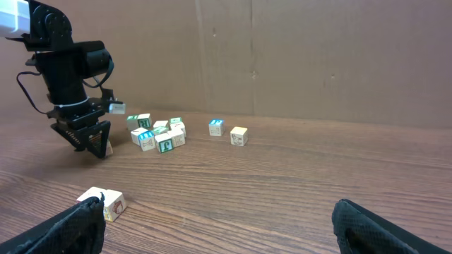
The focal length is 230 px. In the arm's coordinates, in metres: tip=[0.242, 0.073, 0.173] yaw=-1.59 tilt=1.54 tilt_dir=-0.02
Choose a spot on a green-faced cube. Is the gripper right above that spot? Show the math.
Green-faced cube: pixel (164, 141)
Spot straight below the gripper: below the image
Error right in the image ≈ -0.142 m
Error up in the image ≈ 0.359 m
Image right, in the arm's axes = (cos(yaw), sin(yaw)) = (cos(-1.59), sin(-1.59)) = (-0.019, -1.000)
Image up, in the arm's axes = (-sin(yaw), cos(yaw)) = (1.000, -0.019)
Move = error right · image right + error up · image up = -0.142 · (-0.019, -1.000) + 0.359 · (1.000, -0.019) = (0.362, 0.135) m
Target = tip + move = (0.242, 0.073) + (0.362, 0.135) = (0.604, 0.208) m
Length of the move = √(0.362² + 0.135²) = 0.386 m
Lined up (within 0.02 m)? 0.386 ≥ 0.02, so no
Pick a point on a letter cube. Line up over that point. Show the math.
Letter cube: pixel (239, 132)
Spot straight below the gripper: below the image
Error right in the image ≈ 0.020 m
Error up in the image ≈ 0.368 m
Image right, in the arm's axes = (cos(yaw), sin(yaw)) = (cos(-1.59), sin(-1.59)) = (-0.019, -1.000)
Image up, in the arm's axes = (-sin(yaw), cos(yaw)) = (1.000, -0.019)
Move = error right · image right + error up · image up = 0.020 · (-0.019, -1.000) + 0.368 · (1.000, -0.019) = (0.368, -0.027) m
Target = tip + move = (0.242, 0.073) + (0.368, -0.027) = (0.610, 0.046) m
Length of the move = √(0.368² + (-0.027)²) = 0.369 m
Lined up already (within 0.02 m)? 0.369 ≥ 0.02, so no
